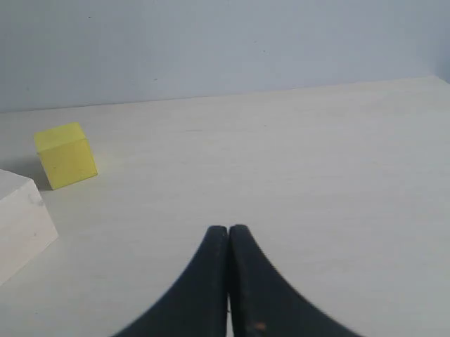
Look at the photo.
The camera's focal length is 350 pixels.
Given a maximum fingertip travel of 66 cm, is the yellow cube at 66,155 within reach of the gripper? (yes/no)
=> Yes.
Which lateral direction in the image, right or left, should the large cube at 21,220 be shifted to align with the gripper?
=> Right.
